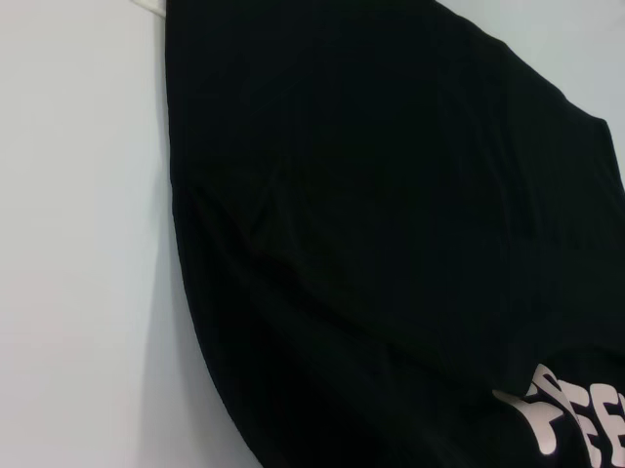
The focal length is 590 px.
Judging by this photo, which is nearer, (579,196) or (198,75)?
(198,75)

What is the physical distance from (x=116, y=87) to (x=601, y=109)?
61.4 centimetres

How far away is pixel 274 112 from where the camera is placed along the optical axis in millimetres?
313

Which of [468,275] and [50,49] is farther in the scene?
[468,275]

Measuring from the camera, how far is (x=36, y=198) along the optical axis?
0.697ft

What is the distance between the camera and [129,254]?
0.226 metres

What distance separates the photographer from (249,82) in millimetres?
310

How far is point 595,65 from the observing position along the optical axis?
0.749 metres

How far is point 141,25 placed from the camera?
279 mm

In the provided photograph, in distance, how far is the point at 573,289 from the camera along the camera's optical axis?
455 mm

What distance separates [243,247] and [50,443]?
4.21 inches

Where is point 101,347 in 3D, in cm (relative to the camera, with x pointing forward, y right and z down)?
(20.5, -7.0, 3.8)

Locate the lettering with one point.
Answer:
(576, 419)

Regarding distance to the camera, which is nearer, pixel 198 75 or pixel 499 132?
pixel 198 75

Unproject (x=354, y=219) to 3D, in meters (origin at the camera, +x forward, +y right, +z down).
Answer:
(0.318, 0.026, -0.010)

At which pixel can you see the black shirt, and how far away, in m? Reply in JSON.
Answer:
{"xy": [391, 195], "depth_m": 0.349}

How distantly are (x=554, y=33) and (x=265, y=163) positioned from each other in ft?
1.776

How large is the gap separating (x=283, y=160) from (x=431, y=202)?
0.117 m

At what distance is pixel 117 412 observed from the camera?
0.200 metres
